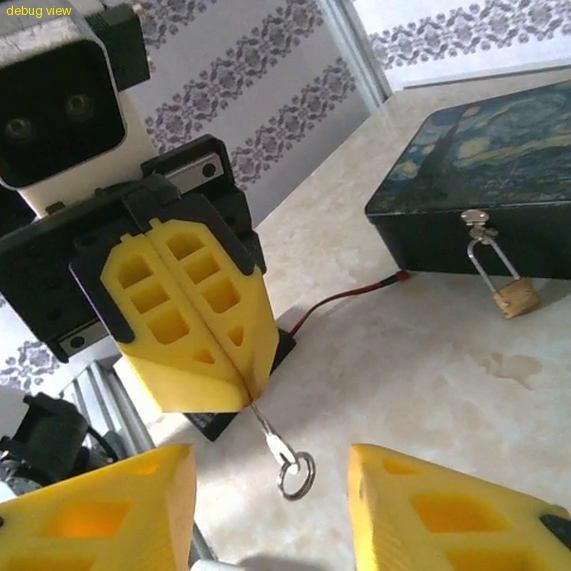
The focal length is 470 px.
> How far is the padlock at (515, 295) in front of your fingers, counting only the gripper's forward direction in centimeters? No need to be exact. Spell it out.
twenty-eight centimetres
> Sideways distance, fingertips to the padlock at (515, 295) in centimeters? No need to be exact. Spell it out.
twenty-one centimetres right
